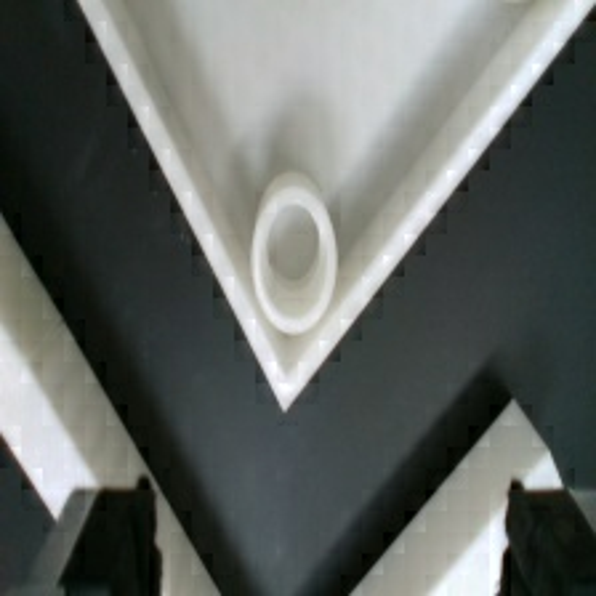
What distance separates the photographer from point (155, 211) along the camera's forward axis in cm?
18.4

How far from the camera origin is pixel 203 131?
17.8 cm

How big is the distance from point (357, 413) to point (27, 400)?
0.14 metres

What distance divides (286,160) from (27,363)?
113mm

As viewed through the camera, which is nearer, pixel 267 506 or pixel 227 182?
pixel 227 182

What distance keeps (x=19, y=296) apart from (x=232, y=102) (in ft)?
0.33

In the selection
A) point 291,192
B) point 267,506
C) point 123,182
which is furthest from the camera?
point 267,506

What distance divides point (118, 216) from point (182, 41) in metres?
0.05

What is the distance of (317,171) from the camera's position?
0.18m

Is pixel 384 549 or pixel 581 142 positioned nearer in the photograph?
pixel 581 142

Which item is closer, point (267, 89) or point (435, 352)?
point (267, 89)

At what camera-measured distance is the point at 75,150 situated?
17.8cm

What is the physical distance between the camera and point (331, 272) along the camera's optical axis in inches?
6.47

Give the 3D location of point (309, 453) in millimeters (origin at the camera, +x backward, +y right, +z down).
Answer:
(-206, 4, 44)

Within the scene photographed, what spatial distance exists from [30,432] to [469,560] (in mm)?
185

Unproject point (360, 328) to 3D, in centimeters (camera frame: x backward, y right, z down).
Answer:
(-19.7, 2.7, 0.9)

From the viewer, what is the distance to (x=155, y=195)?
18.3 centimetres

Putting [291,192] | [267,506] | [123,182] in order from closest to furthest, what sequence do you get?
[291,192], [123,182], [267,506]

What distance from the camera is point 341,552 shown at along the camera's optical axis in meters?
0.22

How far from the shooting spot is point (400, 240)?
0.536 ft

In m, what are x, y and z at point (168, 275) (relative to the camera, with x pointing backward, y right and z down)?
(-0.188, -0.060, -0.005)

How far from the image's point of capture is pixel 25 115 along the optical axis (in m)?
0.17
